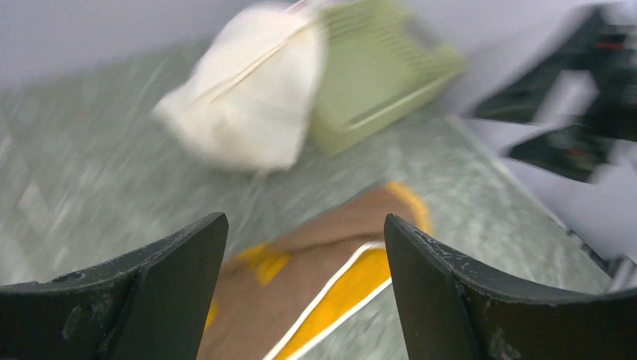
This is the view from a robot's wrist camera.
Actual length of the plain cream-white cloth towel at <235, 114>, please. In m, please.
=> Around 0.240m.
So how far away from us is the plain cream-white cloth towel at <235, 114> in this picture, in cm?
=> Around 42.5cm.
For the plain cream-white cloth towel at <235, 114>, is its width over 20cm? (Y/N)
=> N.
